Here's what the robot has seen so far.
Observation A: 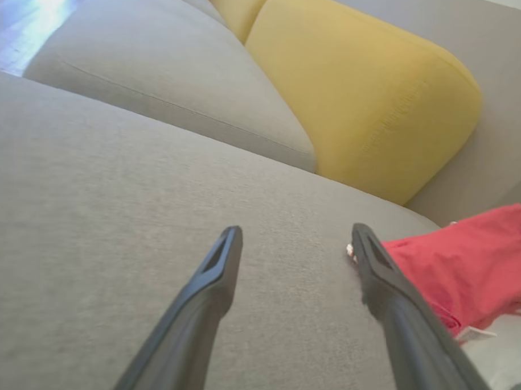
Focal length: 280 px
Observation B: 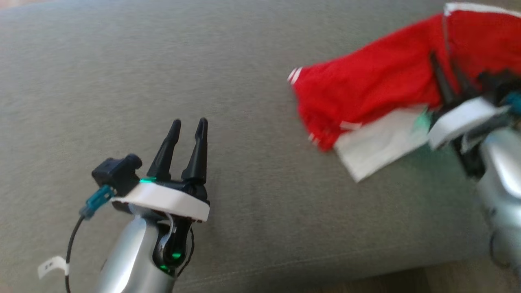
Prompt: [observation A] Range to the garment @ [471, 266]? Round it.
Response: 23 cm

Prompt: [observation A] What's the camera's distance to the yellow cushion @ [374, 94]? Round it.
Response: 62 cm

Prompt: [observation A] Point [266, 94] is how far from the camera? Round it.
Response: 75 cm

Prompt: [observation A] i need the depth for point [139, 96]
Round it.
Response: 47 cm

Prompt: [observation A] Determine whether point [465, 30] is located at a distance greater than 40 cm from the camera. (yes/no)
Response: yes

